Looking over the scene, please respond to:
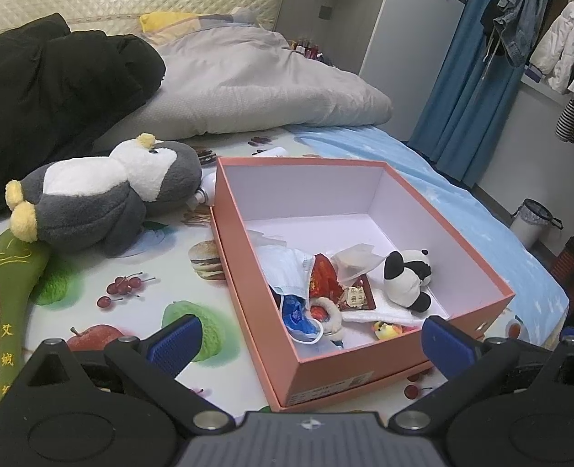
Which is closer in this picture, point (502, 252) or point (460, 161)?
point (502, 252)

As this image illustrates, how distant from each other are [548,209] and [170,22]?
242.8 cm

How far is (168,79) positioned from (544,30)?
1.711 m

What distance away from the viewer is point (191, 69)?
0.846m

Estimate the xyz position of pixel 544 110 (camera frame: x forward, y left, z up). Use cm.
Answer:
(163.9, -164.7, 81.0)

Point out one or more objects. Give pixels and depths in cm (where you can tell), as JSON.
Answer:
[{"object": "penguin toy", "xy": [98, 206], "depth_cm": 40.0}, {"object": "crumpled face mask", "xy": [286, 269], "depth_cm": 38.4}, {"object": "small panda toy", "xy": [406, 278], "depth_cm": 44.6}, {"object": "green padded mallet", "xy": [13, 290]}, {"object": "pink box", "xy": [263, 316], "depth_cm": 31.7}]

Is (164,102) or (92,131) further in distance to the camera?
(164,102)

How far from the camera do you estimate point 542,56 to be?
1.112m

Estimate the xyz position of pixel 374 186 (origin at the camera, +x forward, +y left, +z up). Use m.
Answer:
(0.615, -0.162, 0.088)

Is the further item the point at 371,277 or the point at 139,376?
the point at 371,277

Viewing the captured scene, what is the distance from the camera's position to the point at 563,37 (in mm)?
961

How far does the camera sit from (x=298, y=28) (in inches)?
75.17

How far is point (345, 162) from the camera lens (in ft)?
1.855

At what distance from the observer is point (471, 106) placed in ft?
6.405

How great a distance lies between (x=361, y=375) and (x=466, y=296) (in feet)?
0.749

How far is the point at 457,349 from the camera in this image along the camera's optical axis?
0.100 meters

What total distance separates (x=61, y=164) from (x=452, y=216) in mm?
786

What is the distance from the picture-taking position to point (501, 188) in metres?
2.067
